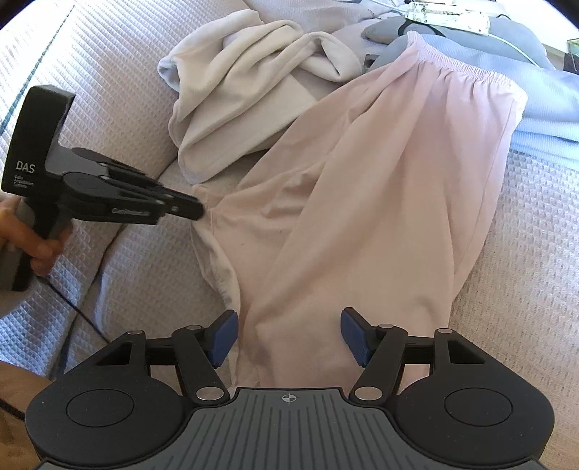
From the camera, how far is the spot at (x=146, y=216)?
187 millimeters

distance camera the spot at (x=280, y=312)
187 millimeters

100 millimeters: is the spot at (x=217, y=227) farther than that from the camera? (Y/N)
Y

camera distance: the spot at (x=256, y=341) less than the spot at (x=202, y=269)? (Y/N)
Y

Tell me the distance from the viewpoint to the spot at (x=470, y=226).
167 millimeters

